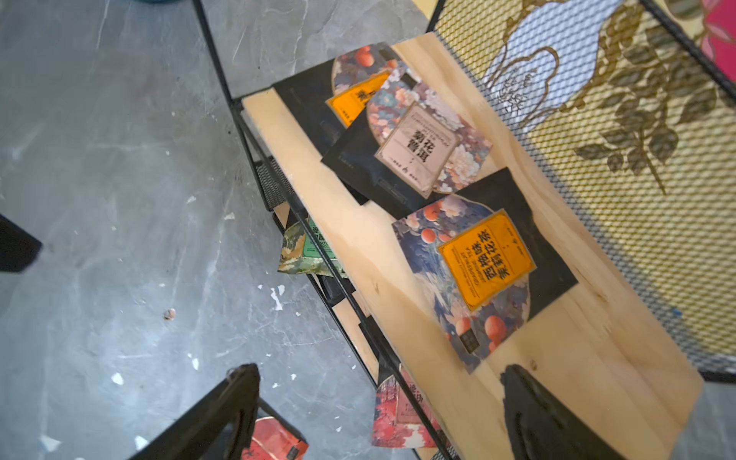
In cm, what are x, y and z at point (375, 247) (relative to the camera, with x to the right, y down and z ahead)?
(0.0, 0.8, 13.7)

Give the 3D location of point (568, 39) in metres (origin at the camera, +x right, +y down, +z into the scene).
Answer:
(0.257, -0.240, 0.345)

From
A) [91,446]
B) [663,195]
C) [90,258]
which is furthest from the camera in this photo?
[663,195]

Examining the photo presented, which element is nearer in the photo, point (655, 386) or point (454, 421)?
point (454, 421)

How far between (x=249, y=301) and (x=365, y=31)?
416mm

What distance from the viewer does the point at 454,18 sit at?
44.2 cm

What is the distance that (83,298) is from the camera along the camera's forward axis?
24.0 cm

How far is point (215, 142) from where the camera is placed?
0.312 metres

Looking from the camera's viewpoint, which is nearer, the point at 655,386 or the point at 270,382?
the point at 655,386

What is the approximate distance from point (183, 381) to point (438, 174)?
28.2 centimetres

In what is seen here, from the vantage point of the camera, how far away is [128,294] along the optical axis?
0.815ft

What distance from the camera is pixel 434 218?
0.146 metres

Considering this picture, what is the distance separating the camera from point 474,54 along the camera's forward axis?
446 mm

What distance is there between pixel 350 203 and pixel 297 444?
23.1cm

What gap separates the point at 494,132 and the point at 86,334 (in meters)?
0.381

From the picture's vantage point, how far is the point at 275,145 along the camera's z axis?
0.468ft

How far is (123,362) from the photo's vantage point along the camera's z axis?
233mm
